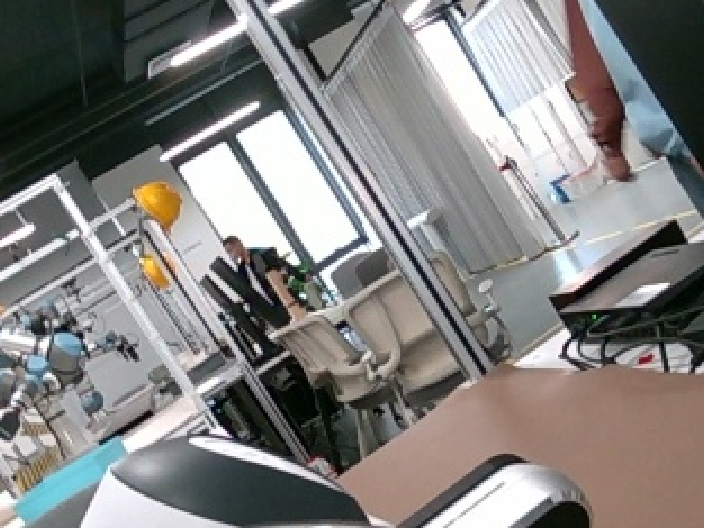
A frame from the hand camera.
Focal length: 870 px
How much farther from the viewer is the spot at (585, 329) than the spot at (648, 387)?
It's 27.8 cm deeper.

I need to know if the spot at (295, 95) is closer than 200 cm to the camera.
Yes

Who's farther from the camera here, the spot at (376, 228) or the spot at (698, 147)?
The spot at (376, 228) is further.

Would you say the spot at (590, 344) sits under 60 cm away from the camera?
No

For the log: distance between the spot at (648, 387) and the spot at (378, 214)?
Just about 56.4 cm.

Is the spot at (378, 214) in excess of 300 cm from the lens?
No

